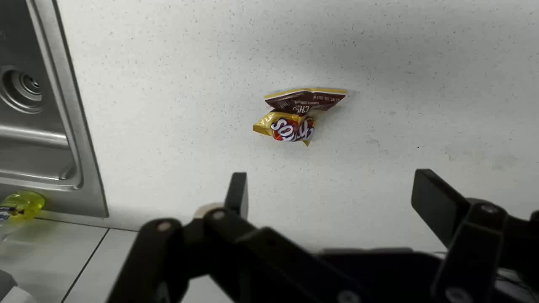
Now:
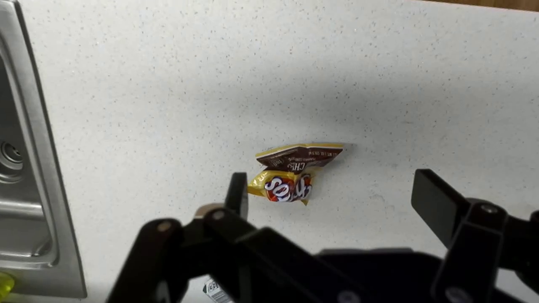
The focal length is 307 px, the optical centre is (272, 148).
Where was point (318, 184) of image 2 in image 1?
[320, 127]
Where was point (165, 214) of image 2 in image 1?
[179, 148]
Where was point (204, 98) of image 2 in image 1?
[217, 39]
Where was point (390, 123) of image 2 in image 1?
[392, 72]
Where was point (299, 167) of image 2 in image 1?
[303, 110]
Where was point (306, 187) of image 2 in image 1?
[309, 129]
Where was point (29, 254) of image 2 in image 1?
[57, 177]
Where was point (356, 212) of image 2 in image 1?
[352, 155]
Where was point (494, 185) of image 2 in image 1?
[482, 136]
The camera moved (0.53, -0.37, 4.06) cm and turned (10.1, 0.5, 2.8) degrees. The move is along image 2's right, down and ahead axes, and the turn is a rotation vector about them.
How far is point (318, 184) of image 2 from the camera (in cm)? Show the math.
Match in image 1: (320, 127)
Lens distortion: small
Corrected for the turn = (320, 127) rotated by (-10.1, -0.5, -2.8) degrees = (318, 179)
Disparity in y = 179 - 184 = -5 px, too small to triangulate
Estimated depth: about 50.0 cm
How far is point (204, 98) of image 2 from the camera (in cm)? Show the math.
Match in image 1: (217, 39)
Lens distortion: small
Corrected for the turn = (217, 39) rotated by (-10.1, -0.5, -2.8) degrees = (213, 99)
Disparity in x = 213 - 204 = 9 px, too small to triangulate
Estimated depth: about 44.6 cm
